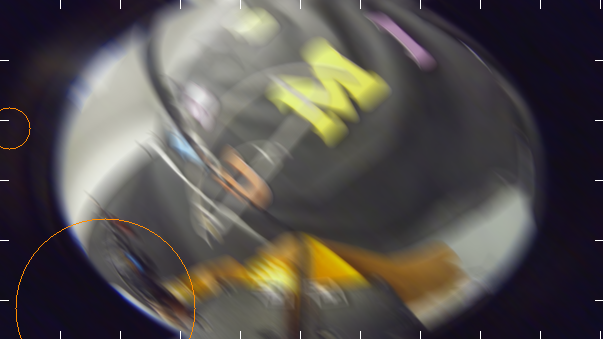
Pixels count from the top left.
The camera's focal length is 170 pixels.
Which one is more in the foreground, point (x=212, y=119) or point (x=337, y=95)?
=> Point (x=337, y=95) is closer.
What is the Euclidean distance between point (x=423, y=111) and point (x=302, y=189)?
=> It's about 64.4 cm.
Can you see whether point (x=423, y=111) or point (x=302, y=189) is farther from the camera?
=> Point (x=302, y=189) sits farther back.
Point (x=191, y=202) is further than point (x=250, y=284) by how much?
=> 64.9 cm more distance.
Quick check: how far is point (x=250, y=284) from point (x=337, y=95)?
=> Around 57.3 cm, point to point.
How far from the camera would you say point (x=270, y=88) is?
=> Roughly 53.1 cm.
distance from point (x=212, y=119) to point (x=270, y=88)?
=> I'd say 33.7 cm.
